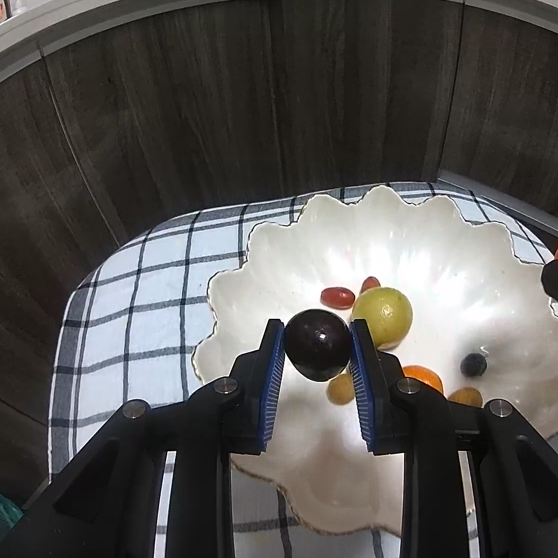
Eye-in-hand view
Please tell me the depth of the dark cherry seen at (318, 342) as seen from the camera. (in mm) A rough figure will do.
Answer:
105 mm
55 mm: is the dark cherry seen at (318, 342) wider than that?
Answer:
No
